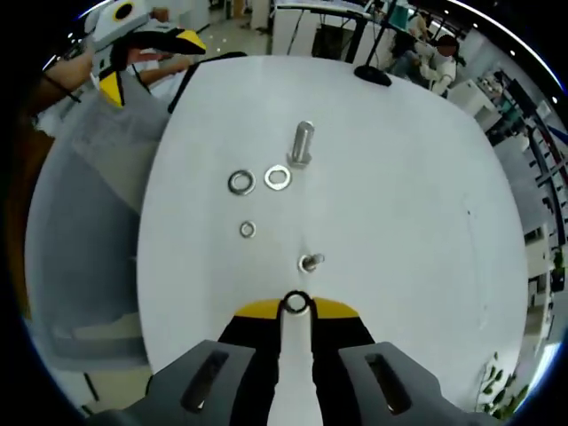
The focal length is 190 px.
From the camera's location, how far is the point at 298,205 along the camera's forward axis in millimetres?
228

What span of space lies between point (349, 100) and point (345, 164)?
0.577ft

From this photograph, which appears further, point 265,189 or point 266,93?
point 266,93

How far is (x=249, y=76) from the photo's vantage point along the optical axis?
1.051 ft

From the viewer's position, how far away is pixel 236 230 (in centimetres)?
21.0

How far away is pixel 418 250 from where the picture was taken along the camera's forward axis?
22.5 centimetres

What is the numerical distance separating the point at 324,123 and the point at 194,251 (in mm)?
271

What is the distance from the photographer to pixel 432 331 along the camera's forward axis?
7.26 inches

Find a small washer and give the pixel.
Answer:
[295, 303]

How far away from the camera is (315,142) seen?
0.869 ft

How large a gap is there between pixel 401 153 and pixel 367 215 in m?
0.158

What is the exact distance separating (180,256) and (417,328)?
330mm

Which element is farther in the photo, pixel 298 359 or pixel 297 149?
pixel 297 149

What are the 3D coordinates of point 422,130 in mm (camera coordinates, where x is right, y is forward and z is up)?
(303, 324, 198)

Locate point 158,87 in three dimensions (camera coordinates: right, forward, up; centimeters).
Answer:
(-54.2, 48.3, 52.9)

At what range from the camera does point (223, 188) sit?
22.6 centimetres

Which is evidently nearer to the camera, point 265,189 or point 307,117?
point 265,189

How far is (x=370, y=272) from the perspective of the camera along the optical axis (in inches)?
8.22
